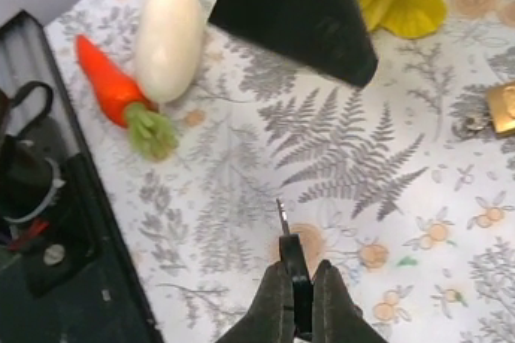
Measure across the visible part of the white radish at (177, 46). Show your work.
Real size: about 5.7 cm
Opposite edges: (135, 38), (201, 51)
Apparent size = sqrt((201 - 135)^2 + (51 - 38)^2) = 67 px
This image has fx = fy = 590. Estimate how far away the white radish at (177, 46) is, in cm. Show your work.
Distance from the camera = focal length * real size / apparent size = 590 * 5.7 / 67 = 50.2 cm
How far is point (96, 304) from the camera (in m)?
0.456
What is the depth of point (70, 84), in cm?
61.3
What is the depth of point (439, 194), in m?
0.384
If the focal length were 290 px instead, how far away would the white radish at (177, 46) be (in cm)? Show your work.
Distance from the camera = focal length * real size / apparent size = 290 * 5.7 / 67 = 24.7 cm
